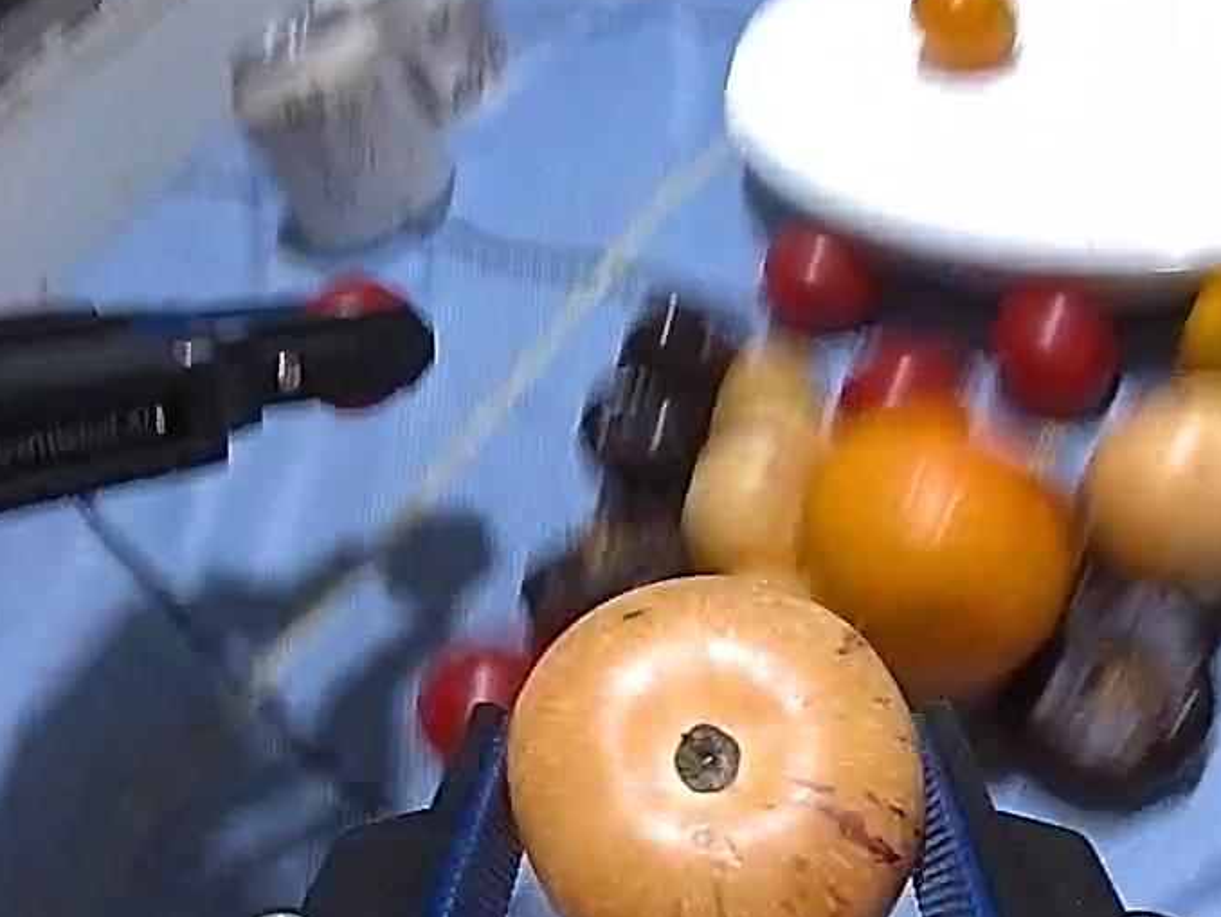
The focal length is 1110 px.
### Which way should the camera turn, left or right, for the small red tomato at (1054, 343) to still be visible after whatever is at the centre of the current view has left the frame?
Right.

### If the right half of the photo were blacked out, could you still see the part of the white plate at (1144, 139)?
No.

